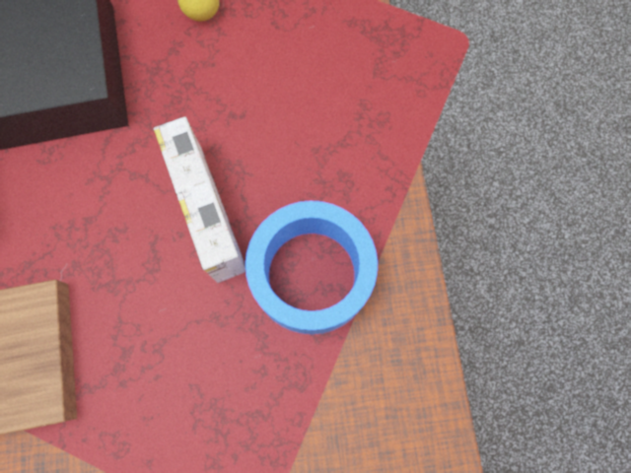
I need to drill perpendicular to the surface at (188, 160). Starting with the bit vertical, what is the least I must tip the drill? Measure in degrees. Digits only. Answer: 0
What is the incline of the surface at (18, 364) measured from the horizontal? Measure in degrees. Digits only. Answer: 0
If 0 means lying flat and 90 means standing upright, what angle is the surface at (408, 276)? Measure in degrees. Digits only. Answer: 0
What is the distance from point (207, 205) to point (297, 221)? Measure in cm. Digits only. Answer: 7
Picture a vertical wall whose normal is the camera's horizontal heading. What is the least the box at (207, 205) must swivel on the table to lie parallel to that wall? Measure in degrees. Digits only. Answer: 68
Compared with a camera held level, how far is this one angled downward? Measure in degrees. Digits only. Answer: 75
